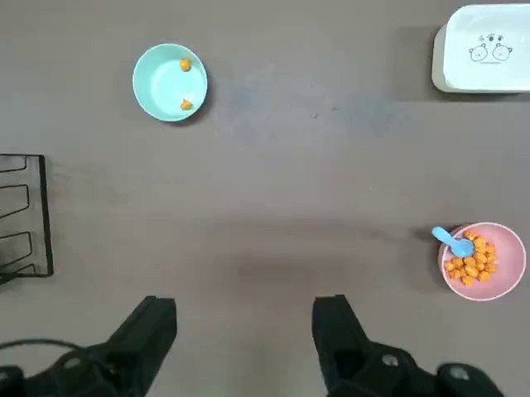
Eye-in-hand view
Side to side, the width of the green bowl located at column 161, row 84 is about 11.8 cm.
